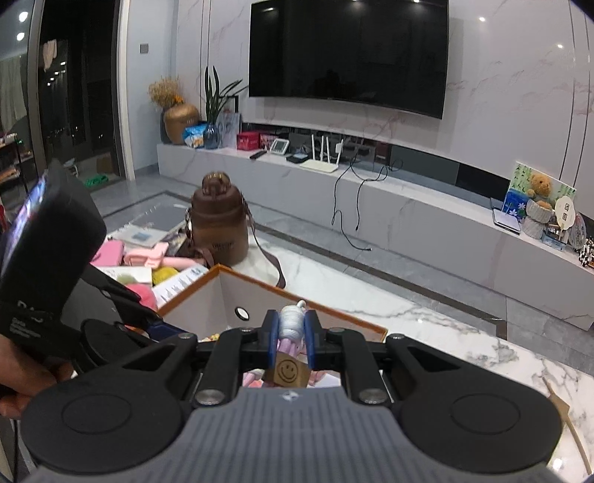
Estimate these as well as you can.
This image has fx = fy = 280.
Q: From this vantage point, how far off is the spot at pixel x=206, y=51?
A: 1743 millimeters.
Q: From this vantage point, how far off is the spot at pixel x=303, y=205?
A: 1563 millimeters.
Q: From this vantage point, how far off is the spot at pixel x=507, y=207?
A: 1109 millimeters.
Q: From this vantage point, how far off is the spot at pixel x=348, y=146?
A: 1493 millimeters.
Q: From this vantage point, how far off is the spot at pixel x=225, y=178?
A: 491 millimeters.
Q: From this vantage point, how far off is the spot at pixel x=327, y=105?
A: 1475 millimeters.
